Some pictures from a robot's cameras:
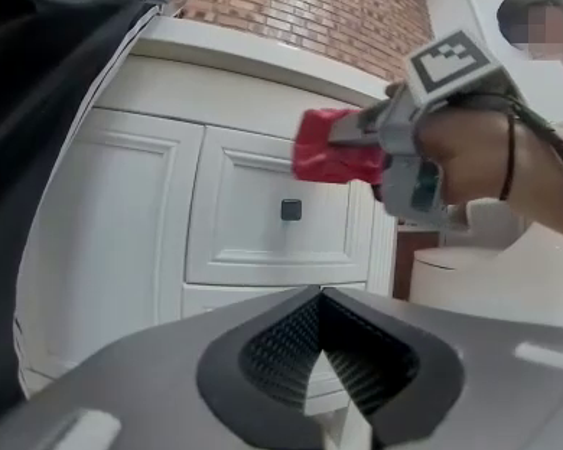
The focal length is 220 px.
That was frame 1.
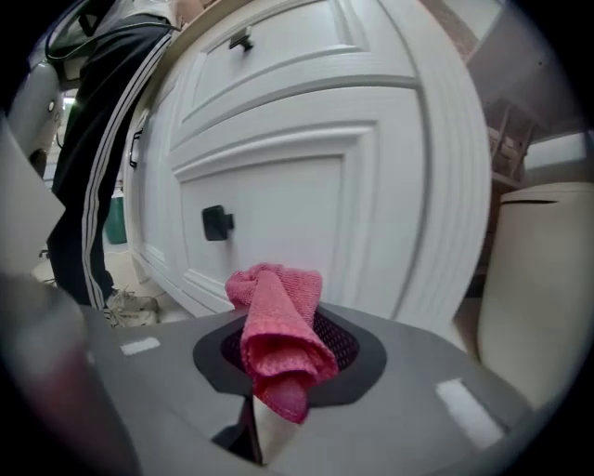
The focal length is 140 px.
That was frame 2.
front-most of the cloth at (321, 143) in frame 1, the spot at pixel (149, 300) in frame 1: The cloth at (321, 143) in frame 1
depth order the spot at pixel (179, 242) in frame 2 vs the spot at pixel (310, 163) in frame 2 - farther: The spot at pixel (179, 242) in frame 2
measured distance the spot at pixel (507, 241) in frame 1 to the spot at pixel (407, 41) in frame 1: 126.0 cm
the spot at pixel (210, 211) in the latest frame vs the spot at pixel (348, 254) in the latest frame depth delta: 2.9 cm
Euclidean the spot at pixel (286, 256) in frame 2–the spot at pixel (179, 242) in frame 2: 17.7 cm
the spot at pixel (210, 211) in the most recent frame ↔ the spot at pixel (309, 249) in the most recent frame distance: 9.8 cm
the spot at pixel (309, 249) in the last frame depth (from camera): 10.6 cm
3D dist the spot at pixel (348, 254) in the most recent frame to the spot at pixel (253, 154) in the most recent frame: 10.6 cm
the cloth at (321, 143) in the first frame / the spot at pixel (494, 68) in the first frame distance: 18.5 cm
